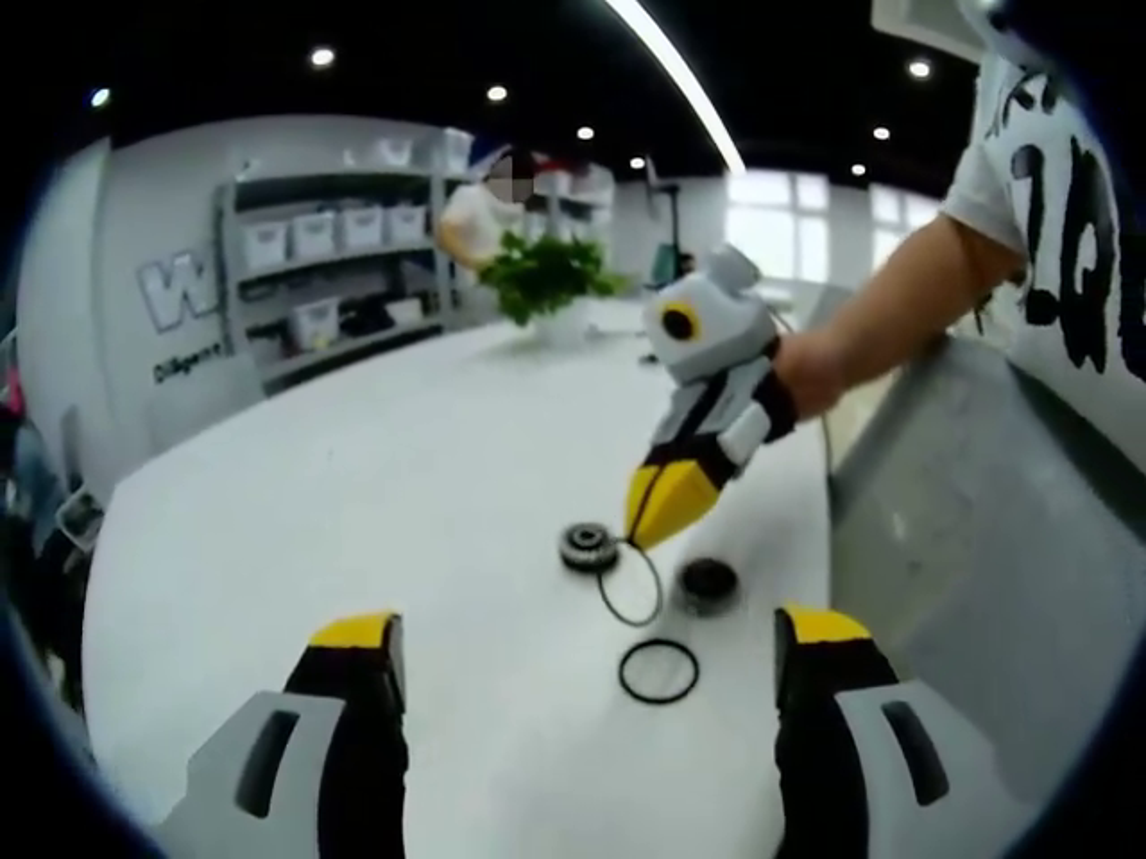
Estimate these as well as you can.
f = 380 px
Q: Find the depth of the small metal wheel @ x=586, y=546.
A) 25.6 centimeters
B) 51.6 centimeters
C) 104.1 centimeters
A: A) 25.6 centimeters
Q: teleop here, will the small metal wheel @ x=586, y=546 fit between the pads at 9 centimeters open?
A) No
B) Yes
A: B) Yes
